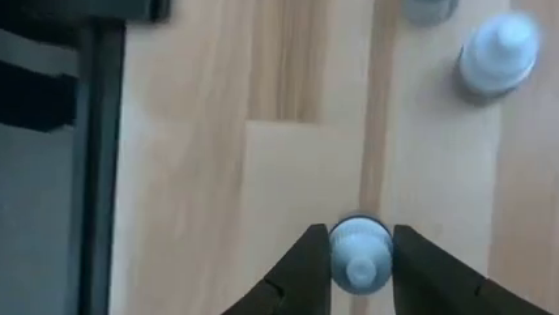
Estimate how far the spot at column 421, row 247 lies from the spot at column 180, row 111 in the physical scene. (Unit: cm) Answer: 11.2 cm
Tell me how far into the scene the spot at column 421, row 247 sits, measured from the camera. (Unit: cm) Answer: 8.7 cm
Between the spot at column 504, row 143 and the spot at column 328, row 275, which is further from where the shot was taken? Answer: the spot at column 504, row 143
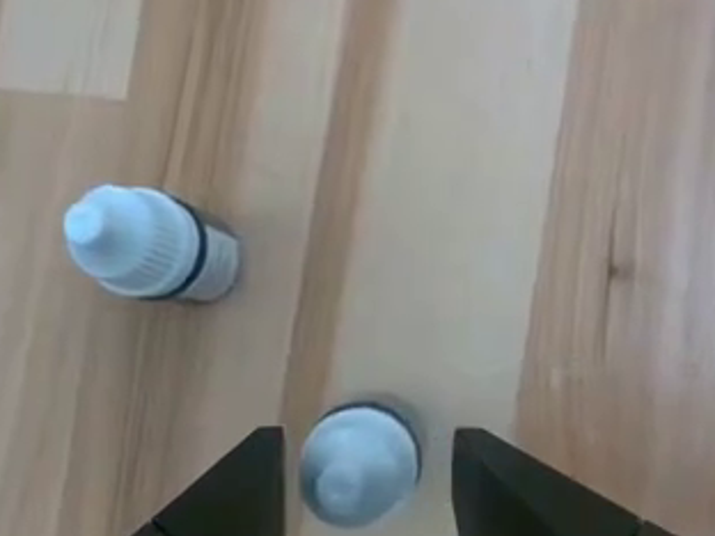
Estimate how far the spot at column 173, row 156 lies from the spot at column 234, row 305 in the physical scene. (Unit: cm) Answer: 3.4 cm
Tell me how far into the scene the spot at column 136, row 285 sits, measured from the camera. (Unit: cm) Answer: 11.6 cm
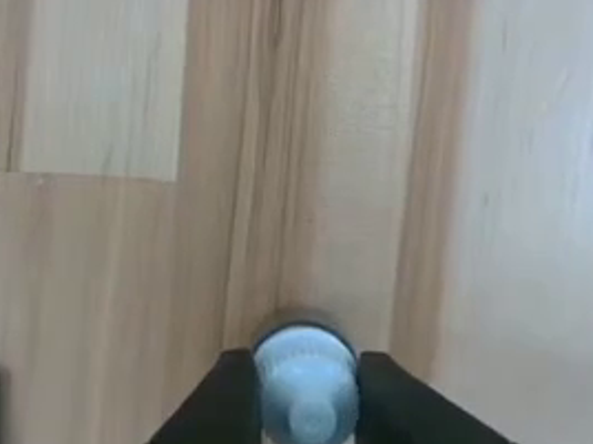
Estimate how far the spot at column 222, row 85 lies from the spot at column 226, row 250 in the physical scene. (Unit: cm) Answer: 3.2 cm
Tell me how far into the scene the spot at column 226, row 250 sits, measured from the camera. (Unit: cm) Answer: 14.0 cm
